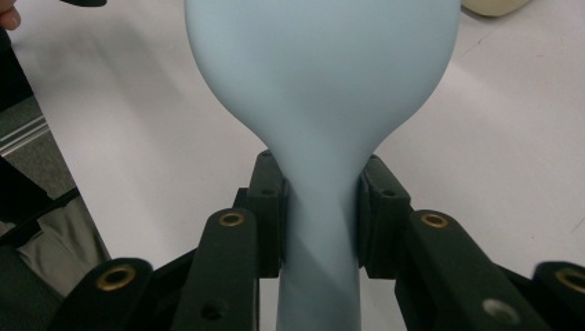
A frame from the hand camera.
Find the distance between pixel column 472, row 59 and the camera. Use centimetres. About 21.9 centimetres.
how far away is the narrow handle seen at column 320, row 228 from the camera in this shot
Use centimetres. About 8.5 centimetres.
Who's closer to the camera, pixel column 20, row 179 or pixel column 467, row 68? Pixel column 467, row 68.
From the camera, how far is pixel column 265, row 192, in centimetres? About 7.9 centimetres.
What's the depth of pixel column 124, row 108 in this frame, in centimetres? About 22.6 centimetres.
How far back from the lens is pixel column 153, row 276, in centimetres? About 6.1 centimetres.
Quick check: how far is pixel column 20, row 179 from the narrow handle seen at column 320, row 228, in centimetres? About 42.4 centimetres.
